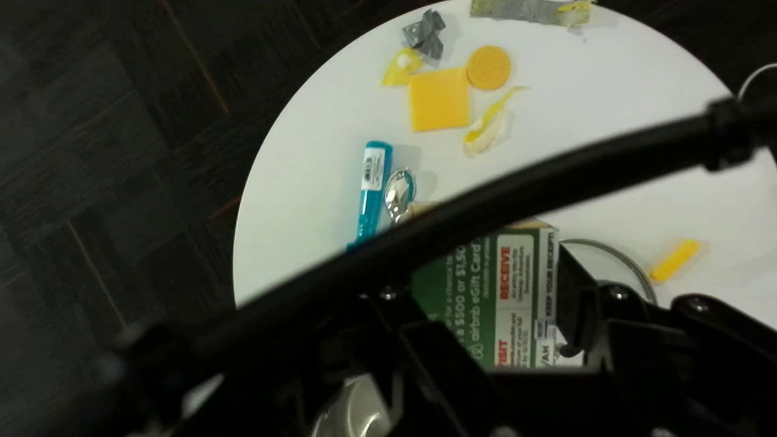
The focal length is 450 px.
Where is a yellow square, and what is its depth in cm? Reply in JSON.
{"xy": [438, 87], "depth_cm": 49.4}
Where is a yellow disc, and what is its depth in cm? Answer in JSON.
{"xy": [489, 59], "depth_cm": 48.5}
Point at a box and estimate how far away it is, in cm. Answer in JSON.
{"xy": [484, 289], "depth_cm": 14.9}
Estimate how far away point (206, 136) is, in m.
1.315
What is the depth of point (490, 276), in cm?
14.8
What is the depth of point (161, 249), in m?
1.350
